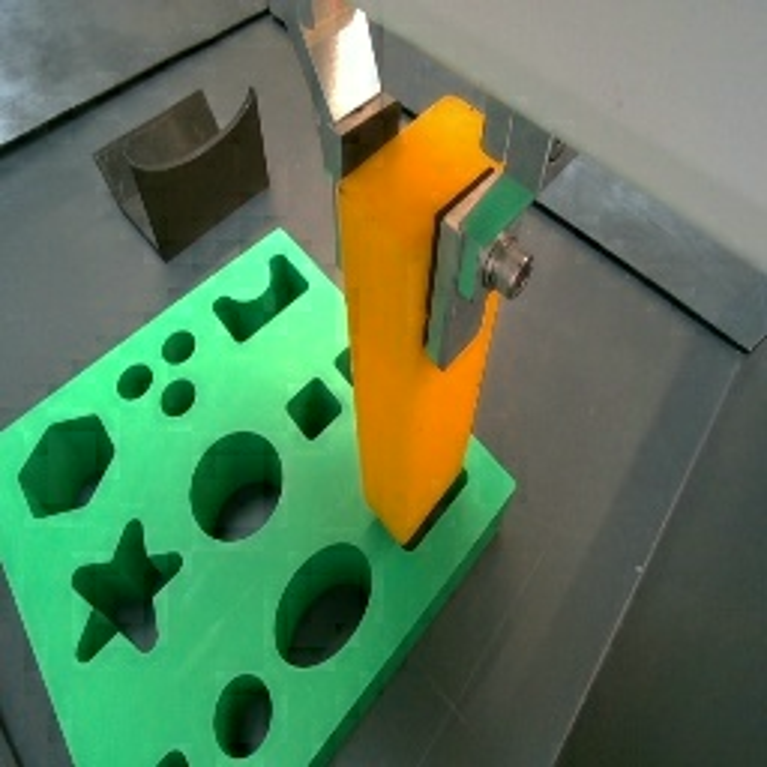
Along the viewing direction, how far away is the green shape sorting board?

9.7 inches

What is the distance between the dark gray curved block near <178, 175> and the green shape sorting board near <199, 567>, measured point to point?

10.2 inches

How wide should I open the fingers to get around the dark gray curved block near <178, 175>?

5.6 inches

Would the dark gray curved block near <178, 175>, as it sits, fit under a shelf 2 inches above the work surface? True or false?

false

